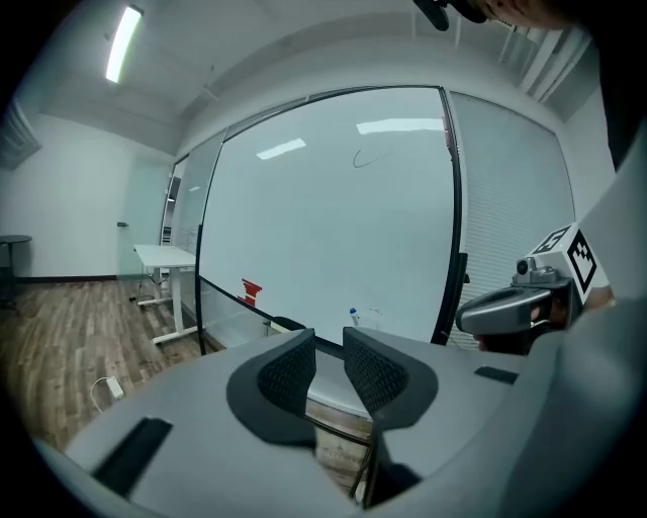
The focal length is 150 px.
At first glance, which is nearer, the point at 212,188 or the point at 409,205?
the point at 409,205

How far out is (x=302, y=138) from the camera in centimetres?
48.5

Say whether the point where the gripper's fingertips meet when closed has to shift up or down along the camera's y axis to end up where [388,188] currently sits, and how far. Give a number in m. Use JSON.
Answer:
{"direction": "up", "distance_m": 0.231}

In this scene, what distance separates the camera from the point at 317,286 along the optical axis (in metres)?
0.445

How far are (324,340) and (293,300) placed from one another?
0.157 meters

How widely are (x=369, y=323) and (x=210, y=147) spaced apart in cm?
253.1

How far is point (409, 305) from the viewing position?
0.339 m

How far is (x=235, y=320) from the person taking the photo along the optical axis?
1.195 m

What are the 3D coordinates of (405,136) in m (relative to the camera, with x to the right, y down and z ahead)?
(0.230, -0.345, 0.339)

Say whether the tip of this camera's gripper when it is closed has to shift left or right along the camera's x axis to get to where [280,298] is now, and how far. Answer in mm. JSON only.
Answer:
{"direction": "left", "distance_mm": 162}

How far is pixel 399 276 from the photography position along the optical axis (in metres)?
0.352

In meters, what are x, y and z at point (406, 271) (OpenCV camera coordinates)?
(0.199, 0.037, 0.345)

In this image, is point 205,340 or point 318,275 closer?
point 318,275

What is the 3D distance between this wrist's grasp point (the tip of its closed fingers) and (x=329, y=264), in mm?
324

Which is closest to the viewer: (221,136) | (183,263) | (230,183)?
(230,183)

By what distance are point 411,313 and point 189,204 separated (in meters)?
2.525

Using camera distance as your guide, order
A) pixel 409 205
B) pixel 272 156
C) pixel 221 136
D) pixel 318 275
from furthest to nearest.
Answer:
pixel 221 136
pixel 272 156
pixel 318 275
pixel 409 205

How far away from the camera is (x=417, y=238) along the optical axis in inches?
13.24

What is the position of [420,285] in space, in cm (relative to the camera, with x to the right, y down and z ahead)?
(22.8, 7.1, 33.1)

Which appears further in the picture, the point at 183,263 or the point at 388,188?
the point at 183,263

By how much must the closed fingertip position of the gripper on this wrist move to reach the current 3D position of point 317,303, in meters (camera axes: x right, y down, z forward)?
(-0.030, 0.086, 0.334)

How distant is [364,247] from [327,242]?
0.356 feet

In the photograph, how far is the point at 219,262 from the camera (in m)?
0.679

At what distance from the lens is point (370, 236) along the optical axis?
385 mm

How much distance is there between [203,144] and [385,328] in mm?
2928

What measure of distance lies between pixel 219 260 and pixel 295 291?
0.488 m

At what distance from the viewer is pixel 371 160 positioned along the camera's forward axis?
0.383 metres
